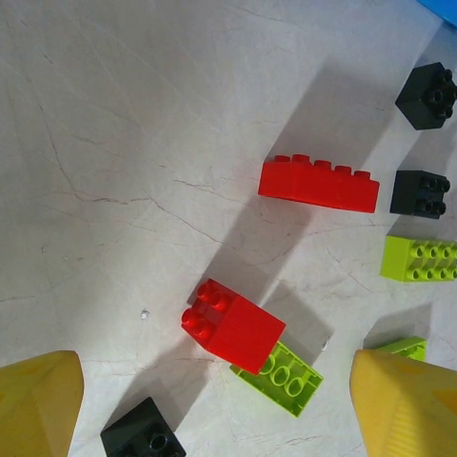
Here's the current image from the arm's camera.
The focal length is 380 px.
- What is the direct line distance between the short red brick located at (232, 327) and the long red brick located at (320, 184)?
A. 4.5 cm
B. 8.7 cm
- B.
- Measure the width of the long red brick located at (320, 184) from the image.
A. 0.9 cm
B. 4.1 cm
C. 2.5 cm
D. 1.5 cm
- C.
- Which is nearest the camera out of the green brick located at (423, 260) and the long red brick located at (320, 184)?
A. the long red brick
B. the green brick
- A.
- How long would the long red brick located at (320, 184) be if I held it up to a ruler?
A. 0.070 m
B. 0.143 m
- A.
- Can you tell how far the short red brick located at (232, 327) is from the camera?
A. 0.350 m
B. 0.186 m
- B.
